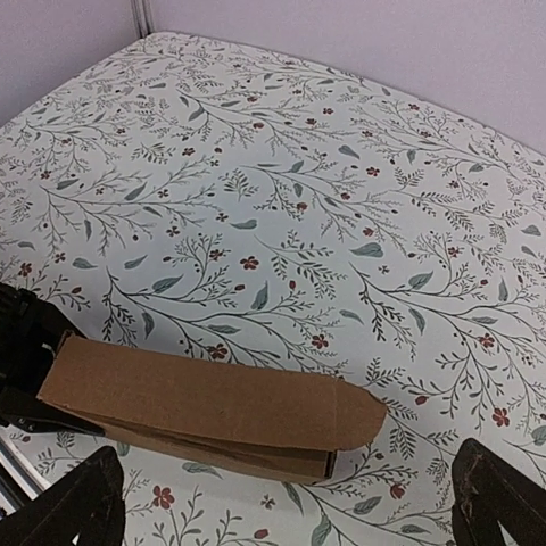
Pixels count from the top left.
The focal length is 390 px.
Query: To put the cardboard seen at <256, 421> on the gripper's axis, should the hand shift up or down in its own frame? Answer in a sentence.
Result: For pointing at the cardboard seen at <256, 421>, the required vertical shift in the tool frame is down.
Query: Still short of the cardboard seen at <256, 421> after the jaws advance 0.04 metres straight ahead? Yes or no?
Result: yes
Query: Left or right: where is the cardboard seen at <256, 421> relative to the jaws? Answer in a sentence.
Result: Relative to the end effector, the cardboard seen at <256, 421> falls on the left.
